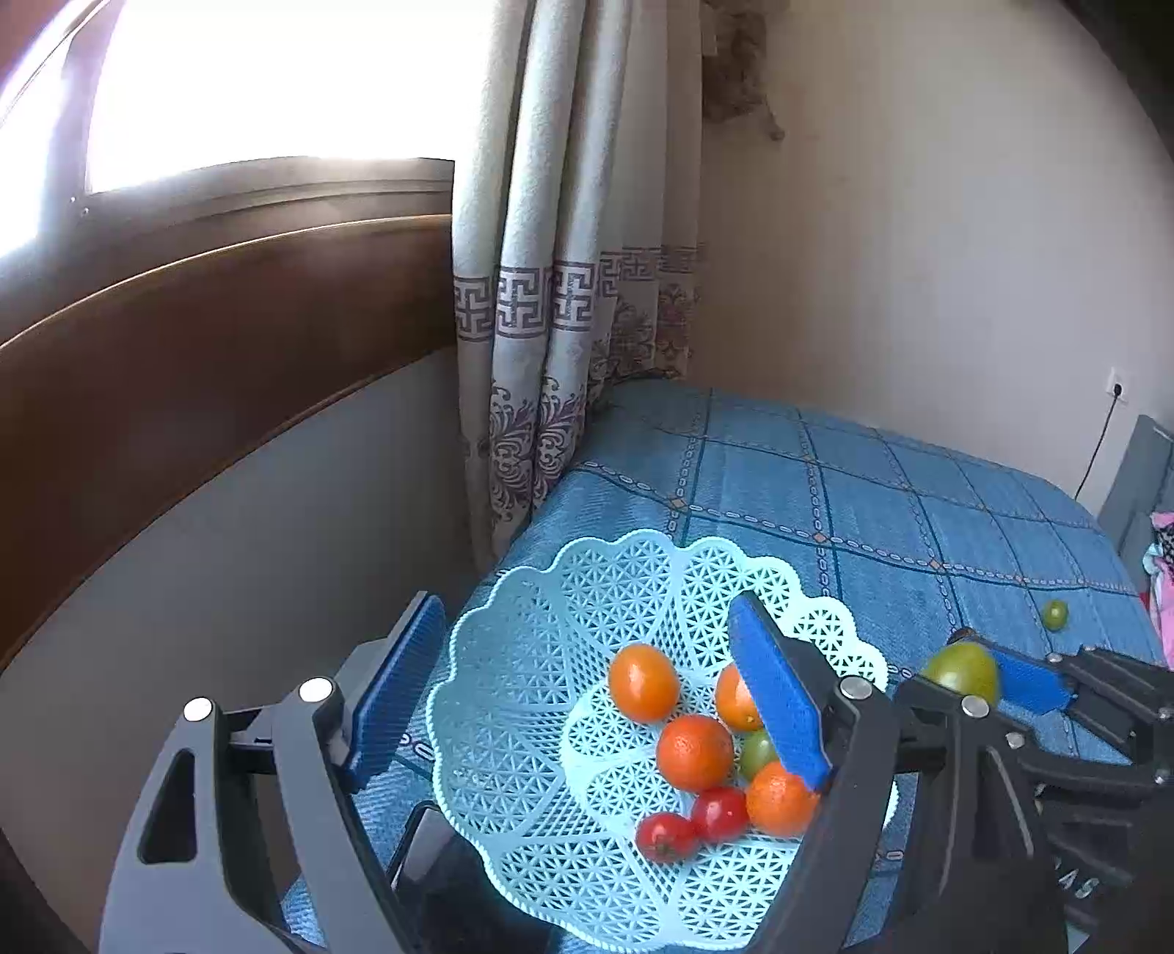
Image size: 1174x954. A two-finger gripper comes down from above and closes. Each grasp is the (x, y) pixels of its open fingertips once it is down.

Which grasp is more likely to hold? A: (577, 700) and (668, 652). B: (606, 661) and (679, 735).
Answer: A

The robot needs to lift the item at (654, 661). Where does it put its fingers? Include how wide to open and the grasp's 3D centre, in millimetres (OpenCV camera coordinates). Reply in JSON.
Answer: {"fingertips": [[576, 721], [693, 668]], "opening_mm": 71, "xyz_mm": [28, 110, 215]}

